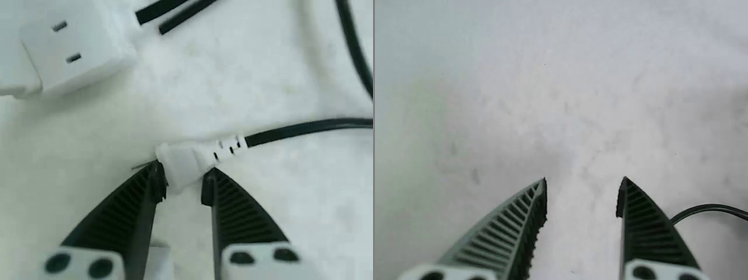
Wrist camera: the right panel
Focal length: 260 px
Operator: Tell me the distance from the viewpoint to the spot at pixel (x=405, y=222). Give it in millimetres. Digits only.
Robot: 186
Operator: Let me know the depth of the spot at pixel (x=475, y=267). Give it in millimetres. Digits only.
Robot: 78
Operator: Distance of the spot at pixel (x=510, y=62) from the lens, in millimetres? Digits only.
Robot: 217
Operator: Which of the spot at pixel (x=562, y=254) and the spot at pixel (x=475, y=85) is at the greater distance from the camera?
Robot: spot at pixel (x=475, y=85)
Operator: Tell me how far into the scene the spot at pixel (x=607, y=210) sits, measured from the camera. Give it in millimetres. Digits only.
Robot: 178
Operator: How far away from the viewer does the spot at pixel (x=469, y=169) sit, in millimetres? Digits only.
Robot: 193
